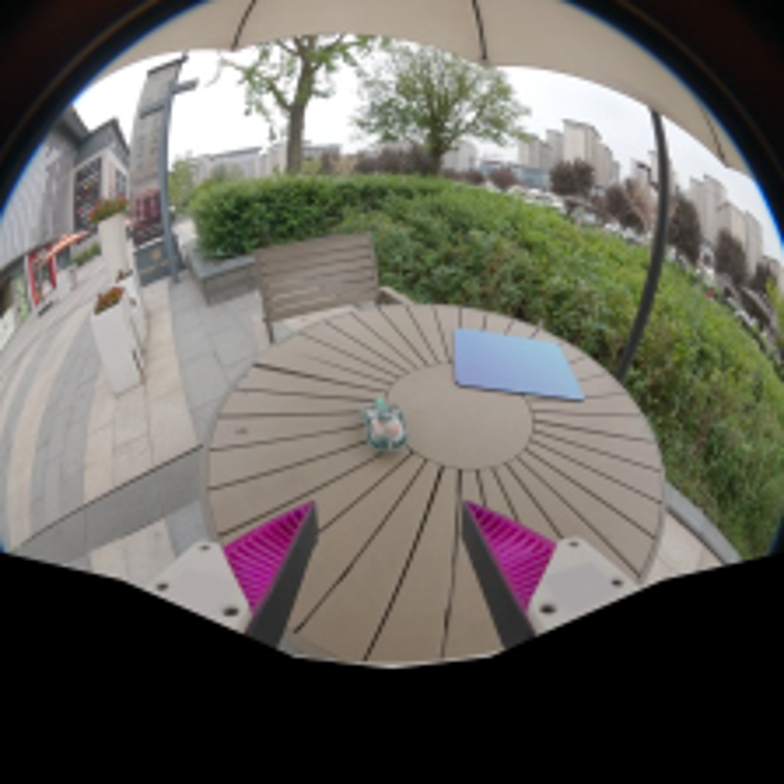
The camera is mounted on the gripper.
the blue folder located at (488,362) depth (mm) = 583
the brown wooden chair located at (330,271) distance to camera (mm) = 1117
